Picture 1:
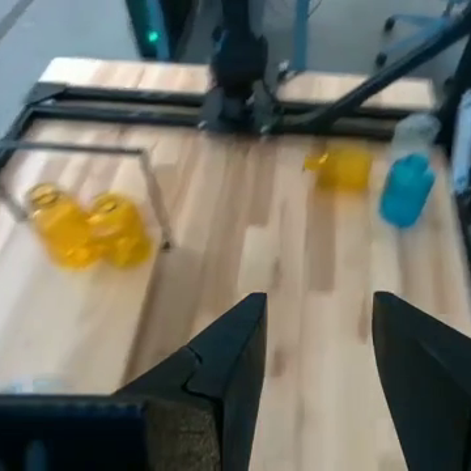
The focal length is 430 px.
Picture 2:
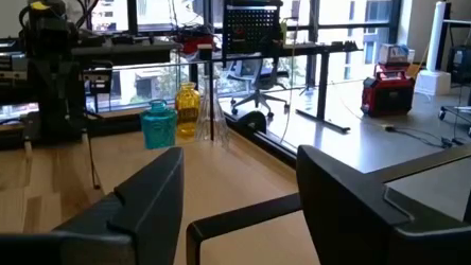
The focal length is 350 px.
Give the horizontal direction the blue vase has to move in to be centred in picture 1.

left

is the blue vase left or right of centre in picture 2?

left

